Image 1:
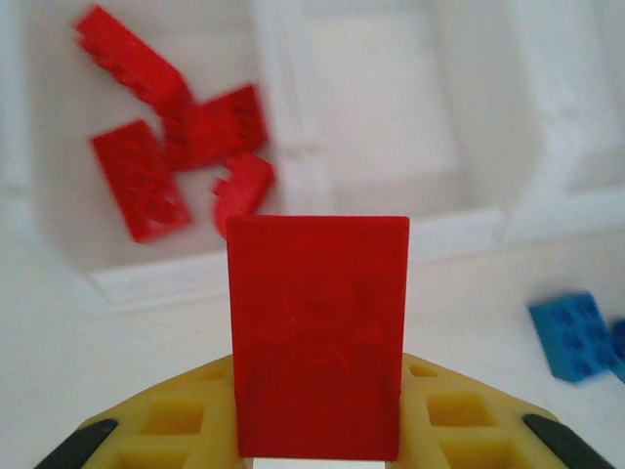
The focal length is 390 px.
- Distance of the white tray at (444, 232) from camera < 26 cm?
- Yes.
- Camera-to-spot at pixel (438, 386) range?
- 7.3 cm.
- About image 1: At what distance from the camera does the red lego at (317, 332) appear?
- It's about 6.8 cm away.
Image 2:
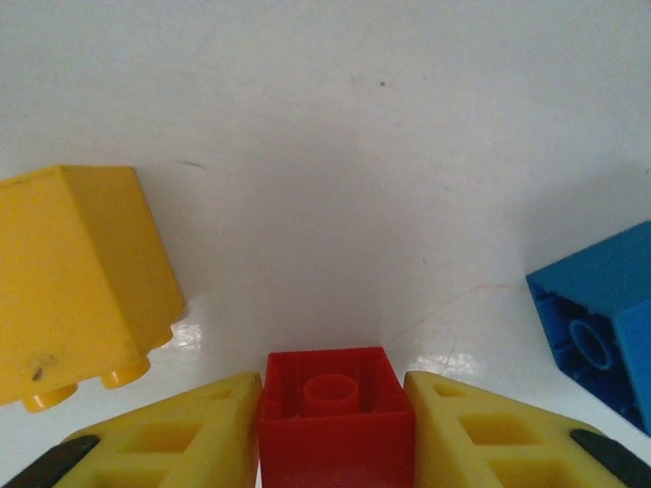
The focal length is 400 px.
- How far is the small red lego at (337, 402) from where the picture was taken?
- Close to 8.3 cm.
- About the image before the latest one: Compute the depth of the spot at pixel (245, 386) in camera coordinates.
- About 6.9 cm.
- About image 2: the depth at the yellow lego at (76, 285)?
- Around 7.0 cm.
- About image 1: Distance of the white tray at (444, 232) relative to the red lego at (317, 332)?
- It comes to 15.3 cm.
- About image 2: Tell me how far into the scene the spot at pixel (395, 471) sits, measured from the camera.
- Depth: 7.7 cm.
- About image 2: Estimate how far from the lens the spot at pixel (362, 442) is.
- Looks like 7.6 cm.
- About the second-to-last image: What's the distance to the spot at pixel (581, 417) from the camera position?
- I'd say 24.1 cm.
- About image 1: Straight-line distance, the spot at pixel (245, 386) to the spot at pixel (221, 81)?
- Somewhere around 21.7 cm.
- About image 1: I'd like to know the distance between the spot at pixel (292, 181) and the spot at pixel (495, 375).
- Best guess: 18.3 cm.
